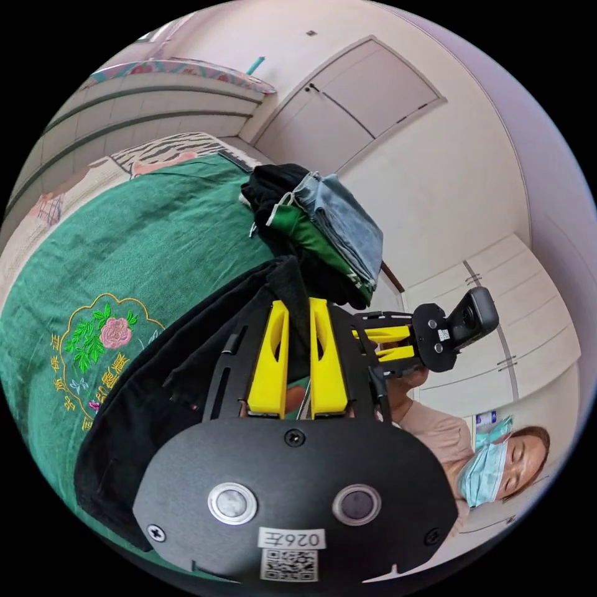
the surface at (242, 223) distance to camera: 59.3 cm
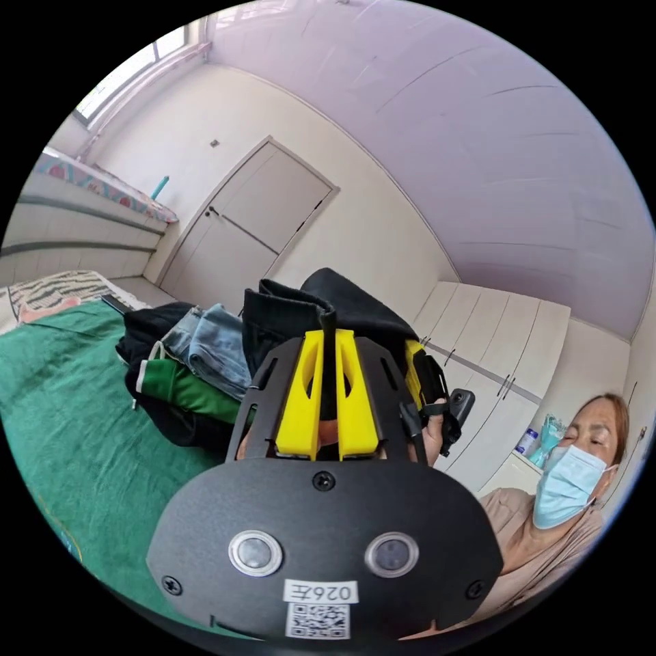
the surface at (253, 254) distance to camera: 226.0 cm
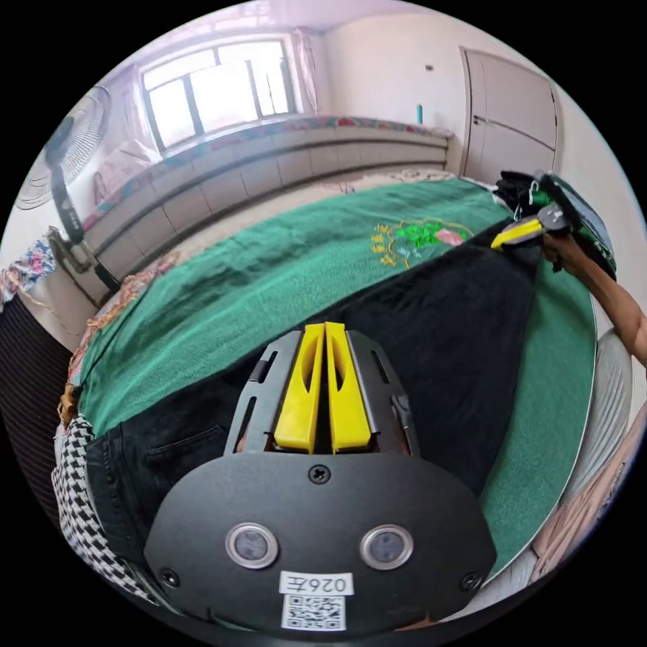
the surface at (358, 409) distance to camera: 7.3 cm
